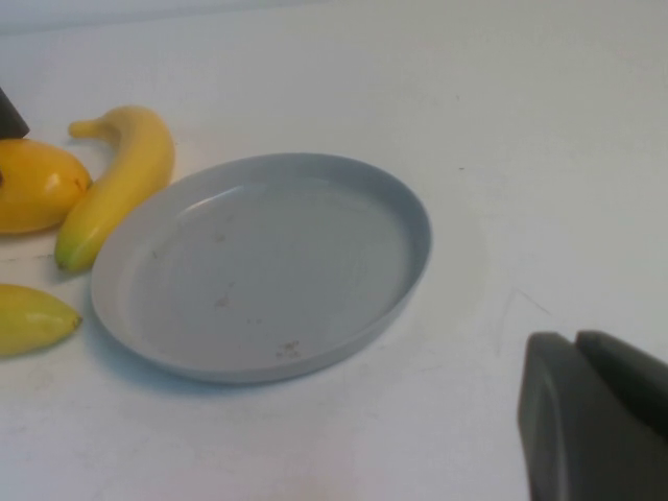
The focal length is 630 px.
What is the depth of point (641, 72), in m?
0.50
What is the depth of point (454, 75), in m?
0.54
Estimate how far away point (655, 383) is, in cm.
9.4
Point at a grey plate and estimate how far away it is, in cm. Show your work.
Position in the image: (261, 271)
Endpoints: (94, 309), (432, 229)
Span in the image = √((432 - 94)² + (309 - 229)²) = 347 px
Actual span ≈ 18.8 cm
Depth = focal length · actual span / span in the image = 630 · 18.8 / 347 = 34.1 cm
